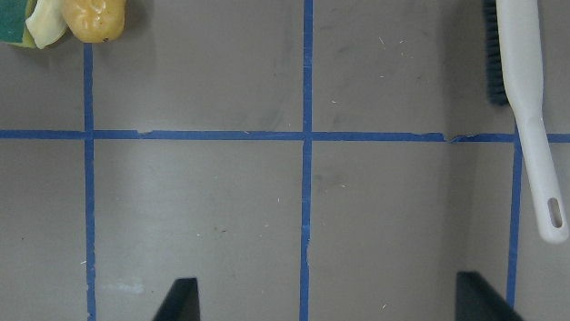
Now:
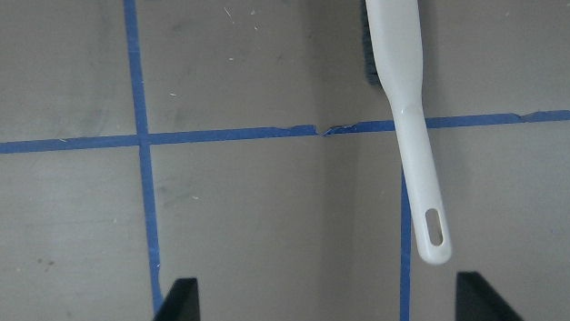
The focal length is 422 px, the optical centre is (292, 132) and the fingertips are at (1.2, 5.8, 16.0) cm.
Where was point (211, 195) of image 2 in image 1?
[356, 184]
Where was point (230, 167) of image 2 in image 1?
[373, 163]
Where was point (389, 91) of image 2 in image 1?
[515, 105]
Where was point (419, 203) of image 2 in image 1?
[542, 192]
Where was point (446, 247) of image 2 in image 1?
[565, 229]
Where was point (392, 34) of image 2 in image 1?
[520, 60]
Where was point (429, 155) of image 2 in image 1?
[550, 157]
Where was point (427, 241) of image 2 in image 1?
[549, 223]
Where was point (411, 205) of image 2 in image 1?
[534, 194]
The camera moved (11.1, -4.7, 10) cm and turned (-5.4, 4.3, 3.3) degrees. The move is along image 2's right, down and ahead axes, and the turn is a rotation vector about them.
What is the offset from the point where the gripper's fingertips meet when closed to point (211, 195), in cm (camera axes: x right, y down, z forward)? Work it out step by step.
Same point in image 1: (356, 184)
Lens distortion: small
Corrected for the turn = (356, 184) rotated by (5.4, -4.3, -3.3) degrees = (325, 141)
Parallax in x = 325 − 211 = 114 px
Pixels from centre = 325 − 292 = 33 px
Depth = (focal length × move right − pixels from centre × move ahead) / parallax = (422 × 11.1 − 33 × 10) / 114 = (4684.2 − 330) / 114 = 4354.2 / 114 = 38.2 cm
Right of the camera = (x − centre x) × depth / focal length = (211 − 292) × 38.2 / 422 = -7.3 cm
Down from the camera = (y − centre y) × depth / focal length = (195 − 132) × 38.2 / 422 = 5.7 cm
From the fingertips = (right, down, depth) − fingertips = (-7.3, 5.7, 38.2) − (1.2, 5.8, 16.0) = (-8.5, -0.1, 22.2) cm
Is that point where the fingertips would close? no
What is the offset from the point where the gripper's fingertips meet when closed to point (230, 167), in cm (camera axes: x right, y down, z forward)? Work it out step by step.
Same point in image 1: (373, 163)
Lens distortion: small
Corrected for the turn = (373, 163) rotated by (5.4, -4.3, -3.3) degrees = (341, 119)
Parallax in x = 341 − 230 = 111 px
Pixels from centre = 341 − 292 = 49 px
Depth = (focal length × move right − pixels from centre × move ahead) / parallax = (422 × 11.1 − 49 × 10) / 111 = (4684.2 − 490) / 111 = 4194.2 / 111 = 37.8 cm
Right of the camera = (x − centre x) × depth / focal length = (230 − 292) × 37.8 / 422 = -5.6 cm
Down from the camera = (y − centre y) × depth / focal length = (167 − 132) × 37.8 / 422 = 3.1 cm
From the fingertips = (right, down, depth) − fingertips = (-5.6, 3.1, 37.8) − (1.2, 5.8, 16.0) = (-6.8, -2.7, 21.8) cm
Is that point where the fingertips would close? no
